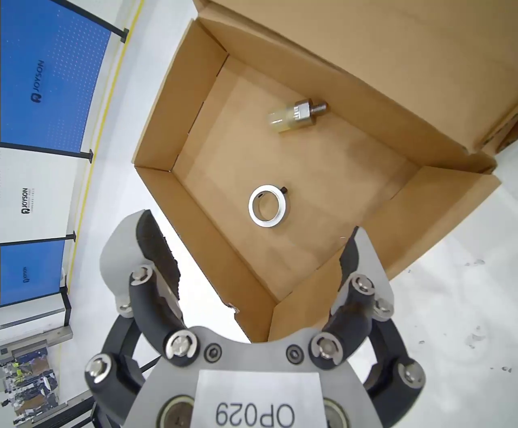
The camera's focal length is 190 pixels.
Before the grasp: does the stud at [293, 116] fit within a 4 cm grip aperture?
Yes.

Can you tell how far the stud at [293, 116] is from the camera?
Approx. 197 mm.

